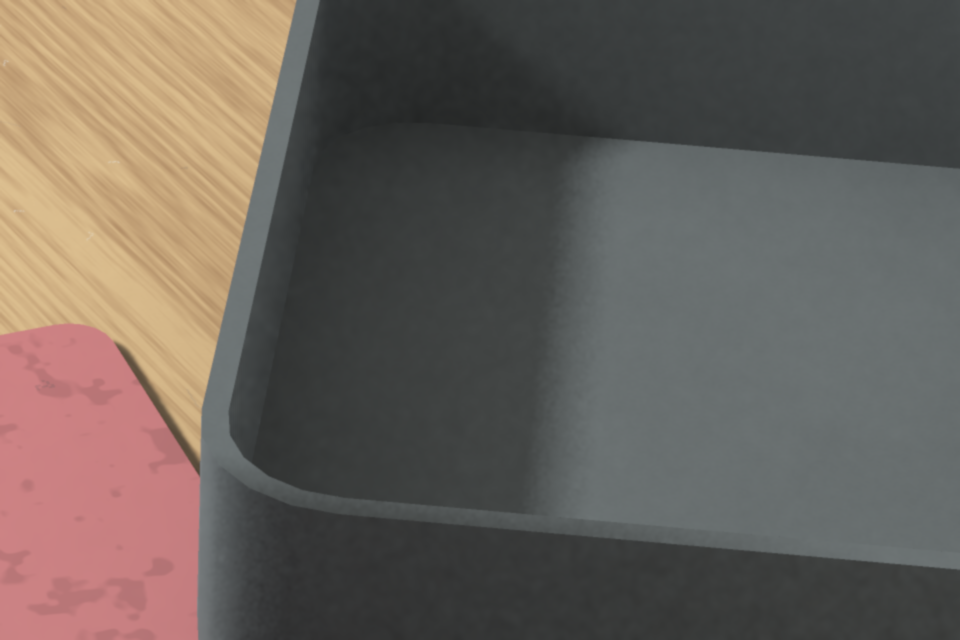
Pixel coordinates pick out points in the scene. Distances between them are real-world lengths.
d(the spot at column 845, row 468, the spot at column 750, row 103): 11.1 cm
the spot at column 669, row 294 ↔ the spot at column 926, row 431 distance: 6.2 cm
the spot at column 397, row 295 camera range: 75.6 cm
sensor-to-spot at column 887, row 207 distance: 79.2 cm
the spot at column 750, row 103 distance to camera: 80.2 cm
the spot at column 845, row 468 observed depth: 71.6 cm
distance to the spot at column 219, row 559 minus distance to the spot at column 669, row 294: -11.1 cm
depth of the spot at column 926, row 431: 72.8 cm
